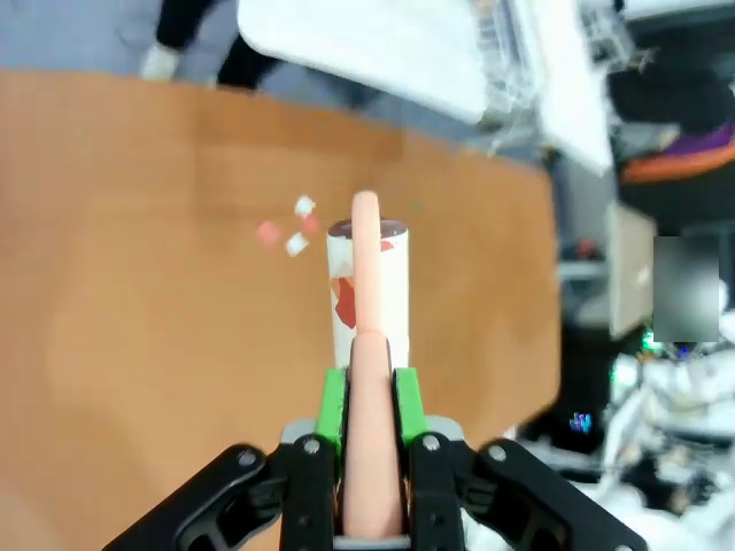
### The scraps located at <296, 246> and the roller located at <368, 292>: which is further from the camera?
scraps

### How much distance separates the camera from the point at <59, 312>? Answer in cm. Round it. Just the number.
32

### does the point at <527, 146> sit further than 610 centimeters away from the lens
nope

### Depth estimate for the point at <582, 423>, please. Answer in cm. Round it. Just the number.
215

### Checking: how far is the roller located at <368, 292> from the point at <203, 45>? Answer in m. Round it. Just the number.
1.50

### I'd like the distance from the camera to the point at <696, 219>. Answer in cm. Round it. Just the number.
319

